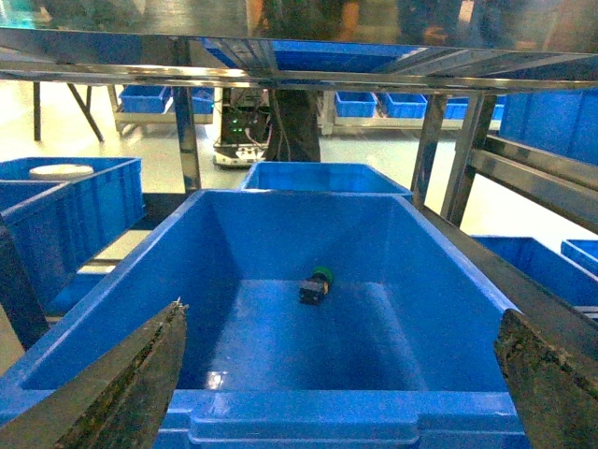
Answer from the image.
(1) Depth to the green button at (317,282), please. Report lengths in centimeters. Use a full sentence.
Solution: Along the camera's viewing axis, the green button at (317,282) is 62.3 cm out.
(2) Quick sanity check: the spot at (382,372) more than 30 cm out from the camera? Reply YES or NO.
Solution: YES
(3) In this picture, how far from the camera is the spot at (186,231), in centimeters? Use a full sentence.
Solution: From the lens, the spot at (186,231) is about 52.1 cm away.
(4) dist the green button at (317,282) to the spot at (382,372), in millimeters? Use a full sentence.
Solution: distance from the green button at (317,282) to the spot at (382,372) is roughly 194 mm
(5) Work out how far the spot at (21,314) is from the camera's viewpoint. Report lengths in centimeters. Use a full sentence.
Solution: The spot at (21,314) lies at roughly 34.5 cm from the camera.
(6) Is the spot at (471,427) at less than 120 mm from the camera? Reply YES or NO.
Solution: NO
